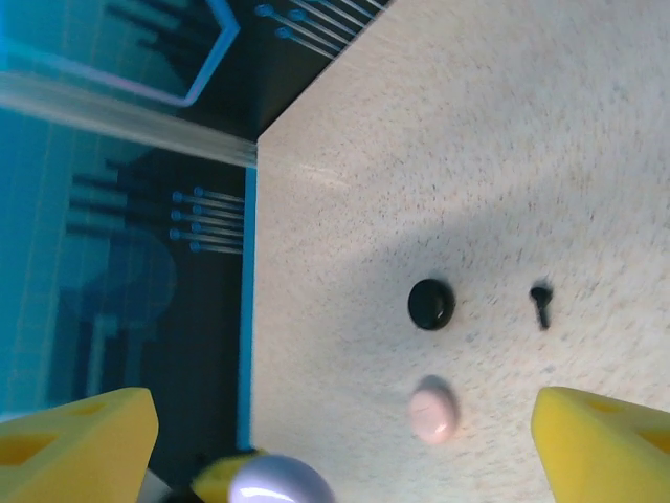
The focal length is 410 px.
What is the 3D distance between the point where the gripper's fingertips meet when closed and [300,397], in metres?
0.509

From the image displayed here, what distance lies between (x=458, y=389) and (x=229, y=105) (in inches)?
24.12

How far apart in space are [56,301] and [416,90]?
0.612 m

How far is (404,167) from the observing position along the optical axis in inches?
17.94

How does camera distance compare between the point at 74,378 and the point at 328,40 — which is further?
the point at 74,378

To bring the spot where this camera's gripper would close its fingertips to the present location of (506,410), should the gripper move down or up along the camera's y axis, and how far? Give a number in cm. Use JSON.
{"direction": "down", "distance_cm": 8.8}

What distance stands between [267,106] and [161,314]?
0.416 meters

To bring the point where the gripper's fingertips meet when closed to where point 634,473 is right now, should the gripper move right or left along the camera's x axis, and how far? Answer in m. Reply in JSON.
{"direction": "right", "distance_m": 0.045}

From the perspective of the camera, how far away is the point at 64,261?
651mm

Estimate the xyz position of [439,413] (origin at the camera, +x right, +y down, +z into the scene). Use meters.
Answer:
(0.089, 0.137, 0.354)

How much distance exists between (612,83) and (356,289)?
1.044ft

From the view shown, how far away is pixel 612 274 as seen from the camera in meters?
0.273

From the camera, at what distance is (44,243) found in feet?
2.101

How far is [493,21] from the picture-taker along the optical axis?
14.98 inches

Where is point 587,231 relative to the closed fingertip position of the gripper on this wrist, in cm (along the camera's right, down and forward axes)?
(17.8, -5.2, 19.7)

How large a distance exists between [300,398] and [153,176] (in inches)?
19.38

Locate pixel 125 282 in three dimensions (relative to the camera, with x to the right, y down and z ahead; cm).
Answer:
(-36.1, 4.5, 69.6)

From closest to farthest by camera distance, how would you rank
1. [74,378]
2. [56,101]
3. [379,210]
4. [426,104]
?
[426,104] → [379,210] → [74,378] → [56,101]

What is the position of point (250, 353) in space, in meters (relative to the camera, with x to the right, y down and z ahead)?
(-0.155, 0.177, 0.739)

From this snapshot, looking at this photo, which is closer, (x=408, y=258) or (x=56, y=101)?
(x=408, y=258)

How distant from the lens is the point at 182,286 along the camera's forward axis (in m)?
0.752

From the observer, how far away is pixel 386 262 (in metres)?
0.461

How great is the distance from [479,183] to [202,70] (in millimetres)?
492

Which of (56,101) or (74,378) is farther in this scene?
(56,101)

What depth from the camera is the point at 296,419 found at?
573 millimetres

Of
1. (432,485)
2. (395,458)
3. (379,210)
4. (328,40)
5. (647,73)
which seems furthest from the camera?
(328,40)

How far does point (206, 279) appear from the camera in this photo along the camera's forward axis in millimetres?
781
